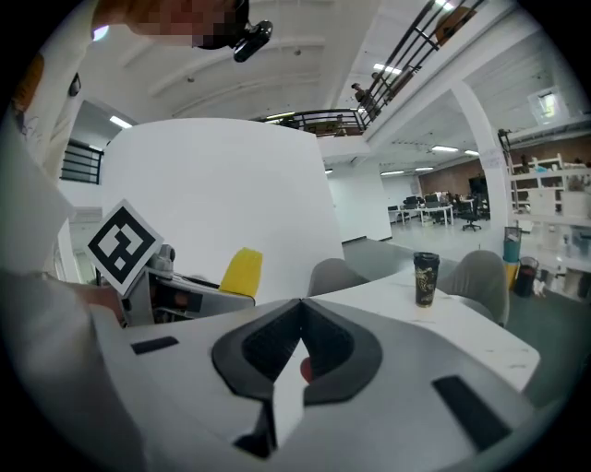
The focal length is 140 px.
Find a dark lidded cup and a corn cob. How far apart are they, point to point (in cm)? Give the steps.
Dark lidded cup: at (425, 277), depth ≈ 34.8 cm
Corn cob: at (241, 273), depth ≈ 17.4 cm
Difference across the image ≈ 49.5 cm
Depth difference = 34.8 - 17.4 = 17.4 cm
Straight-line distance = √(difference across the image² + depth difference²) = √(49.5² + 17.4²) = 52.5 cm
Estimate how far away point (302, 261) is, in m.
1.483
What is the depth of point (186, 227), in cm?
132.3
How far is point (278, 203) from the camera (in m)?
1.404
